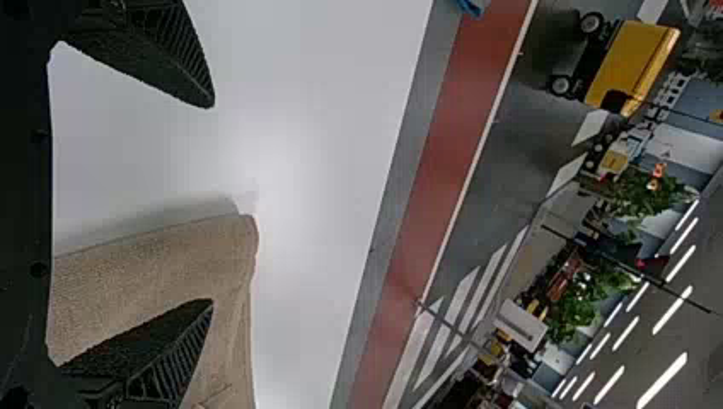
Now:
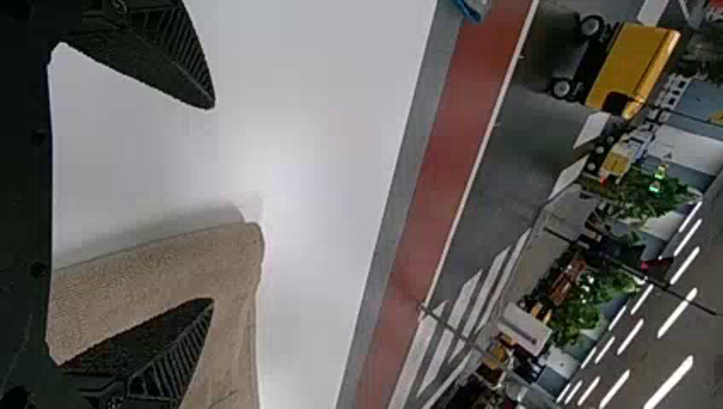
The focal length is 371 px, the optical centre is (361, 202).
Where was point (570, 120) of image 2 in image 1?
[569, 117]
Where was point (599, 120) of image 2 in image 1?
[598, 117]
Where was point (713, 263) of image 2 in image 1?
[710, 261]
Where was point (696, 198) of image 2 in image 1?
[693, 197]
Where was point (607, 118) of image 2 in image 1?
[606, 116]
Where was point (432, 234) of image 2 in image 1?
[429, 230]
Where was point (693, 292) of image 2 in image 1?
[688, 290]
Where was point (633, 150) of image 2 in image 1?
[631, 149]
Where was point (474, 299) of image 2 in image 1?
[471, 295]
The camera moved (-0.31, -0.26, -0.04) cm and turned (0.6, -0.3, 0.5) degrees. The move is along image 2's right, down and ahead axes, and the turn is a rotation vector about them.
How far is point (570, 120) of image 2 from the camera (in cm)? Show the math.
Same point in image 1: (569, 117)
Lens distortion: small
Corrected for the turn = (569, 117) rotated by (-0.6, 0.3, -0.5) degrees = (570, 119)
Parallax in y = 119 - 120 = -1 px, too small to triangulate
Depth by eye ≈ 453.0 cm
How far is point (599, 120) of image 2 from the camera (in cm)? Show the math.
Same point in image 1: (598, 117)
Lens distortion: small
Corrected for the turn = (598, 117) rotated by (-0.6, 0.3, -0.5) degrees = (599, 119)
Parallax in y = 119 - 120 = -1 px, too small to triangulate
Depth by eye ≈ 594.6 cm
